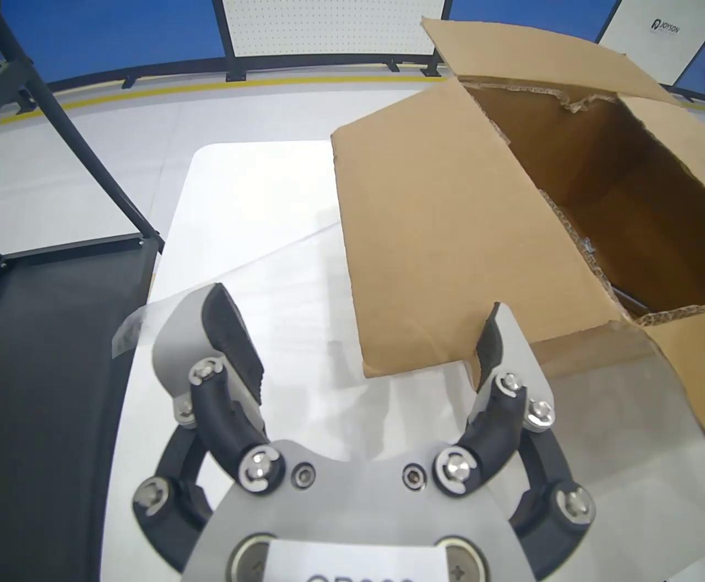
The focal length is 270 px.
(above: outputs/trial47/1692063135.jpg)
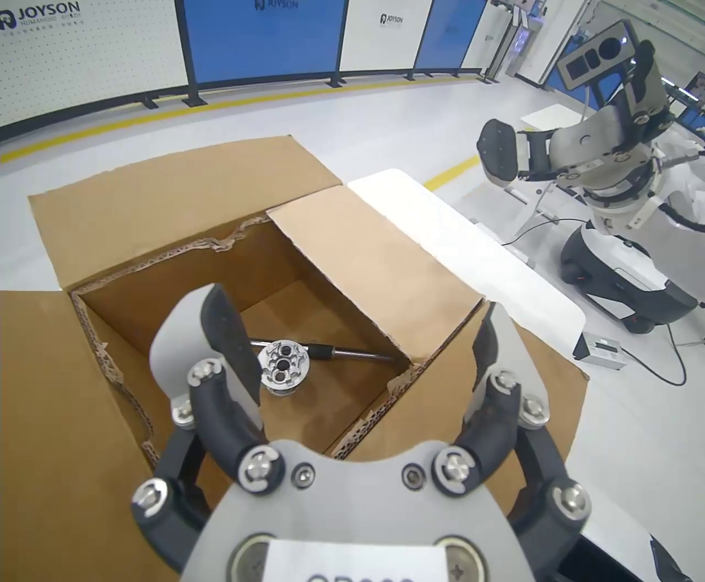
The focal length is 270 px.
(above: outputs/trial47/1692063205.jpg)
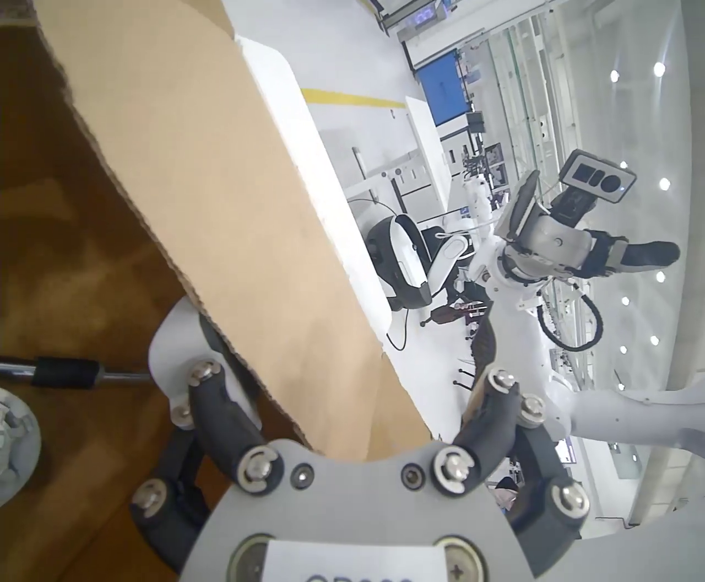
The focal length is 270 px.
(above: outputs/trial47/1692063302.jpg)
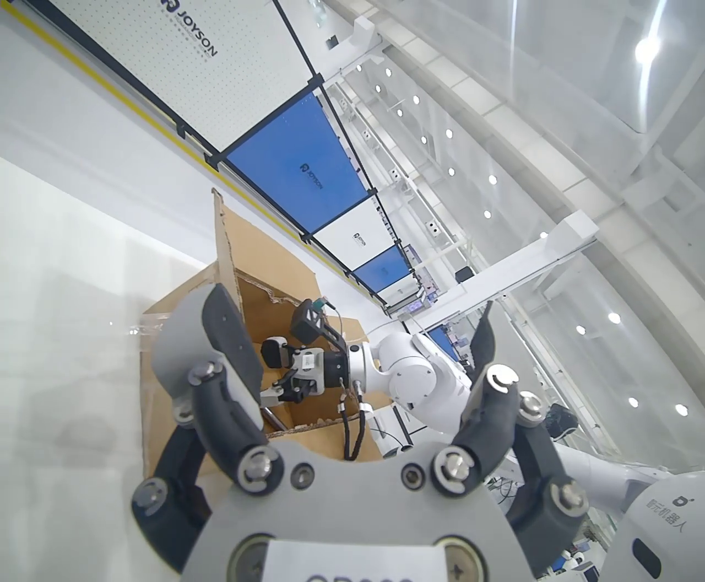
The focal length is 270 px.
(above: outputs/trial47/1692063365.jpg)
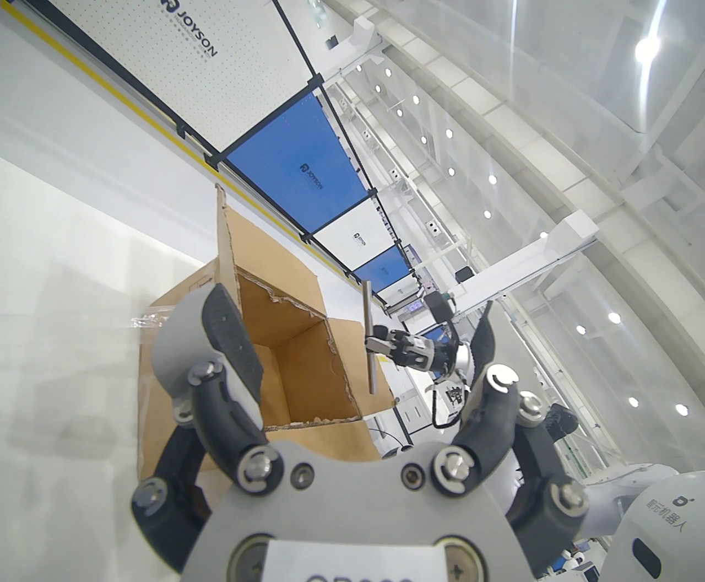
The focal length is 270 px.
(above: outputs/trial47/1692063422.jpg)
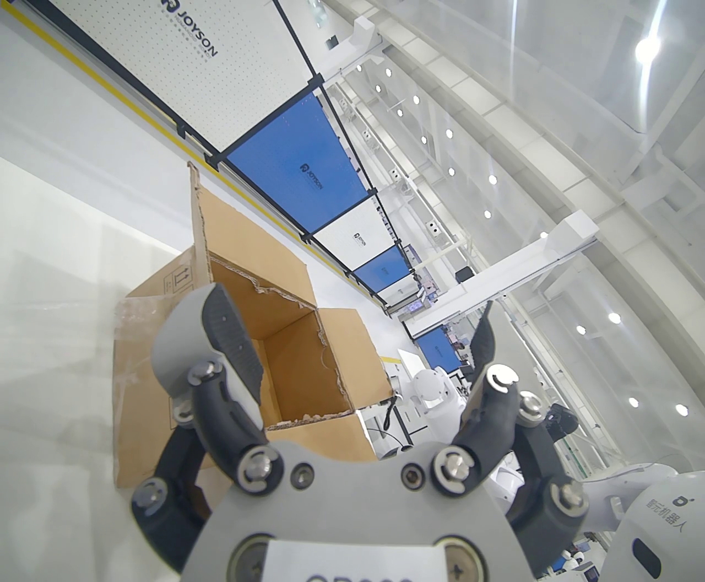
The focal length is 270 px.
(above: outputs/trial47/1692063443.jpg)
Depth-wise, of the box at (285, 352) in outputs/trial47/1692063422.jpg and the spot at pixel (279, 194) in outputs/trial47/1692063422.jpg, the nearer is the box at (285, 352) in outputs/trial47/1692063422.jpg.
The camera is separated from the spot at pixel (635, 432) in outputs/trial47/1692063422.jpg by 516 cm.
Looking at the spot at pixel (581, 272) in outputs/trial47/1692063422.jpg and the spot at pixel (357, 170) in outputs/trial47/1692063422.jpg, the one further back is the spot at pixel (581, 272) in outputs/trial47/1692063422.jpg.
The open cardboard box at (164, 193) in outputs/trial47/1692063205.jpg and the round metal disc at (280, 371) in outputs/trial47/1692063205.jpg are 23 cm apart.
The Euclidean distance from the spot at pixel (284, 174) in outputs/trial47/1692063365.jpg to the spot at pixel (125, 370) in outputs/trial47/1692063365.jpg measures 268 cm.
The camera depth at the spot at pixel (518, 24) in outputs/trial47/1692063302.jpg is 422 cm.
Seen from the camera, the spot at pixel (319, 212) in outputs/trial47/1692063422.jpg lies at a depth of 324 cm.
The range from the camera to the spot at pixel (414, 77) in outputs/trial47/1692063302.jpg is 495 cm.
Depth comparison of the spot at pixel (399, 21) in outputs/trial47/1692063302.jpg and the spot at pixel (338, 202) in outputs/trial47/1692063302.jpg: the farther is the spot at pixel (399, 21) in outputs/trial47/1692063302.jpg.
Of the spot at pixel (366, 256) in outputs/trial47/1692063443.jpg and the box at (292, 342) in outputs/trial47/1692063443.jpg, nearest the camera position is the box at (292, 342) in outputs/trial47/1692063443.jpg.
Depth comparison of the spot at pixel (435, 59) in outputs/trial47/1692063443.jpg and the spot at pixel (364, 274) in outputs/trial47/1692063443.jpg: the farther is the spot at pixel (435, 59) in outputs/trial47/1692063443.jpg.
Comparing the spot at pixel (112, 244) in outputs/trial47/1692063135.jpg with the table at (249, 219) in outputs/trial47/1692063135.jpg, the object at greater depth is the spot at pixel (112, 244) in outputs/trial47/1692063135.jpg.
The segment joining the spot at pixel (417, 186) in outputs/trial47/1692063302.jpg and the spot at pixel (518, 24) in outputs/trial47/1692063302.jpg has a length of 449 cm.
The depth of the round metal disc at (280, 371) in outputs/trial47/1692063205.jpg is 30 cm.
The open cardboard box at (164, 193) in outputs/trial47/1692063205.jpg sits 26 cm from the camera.
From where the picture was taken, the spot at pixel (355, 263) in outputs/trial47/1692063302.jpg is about 56 cm away.
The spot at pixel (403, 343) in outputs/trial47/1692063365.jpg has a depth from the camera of 42 cm.
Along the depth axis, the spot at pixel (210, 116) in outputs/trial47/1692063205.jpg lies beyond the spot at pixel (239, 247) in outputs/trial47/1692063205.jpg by 154 cm.
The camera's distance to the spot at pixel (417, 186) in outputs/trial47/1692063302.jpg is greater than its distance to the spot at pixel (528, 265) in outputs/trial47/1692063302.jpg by 253 cm.
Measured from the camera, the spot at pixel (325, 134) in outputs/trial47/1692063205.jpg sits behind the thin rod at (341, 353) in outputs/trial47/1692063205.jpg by 168 cm.
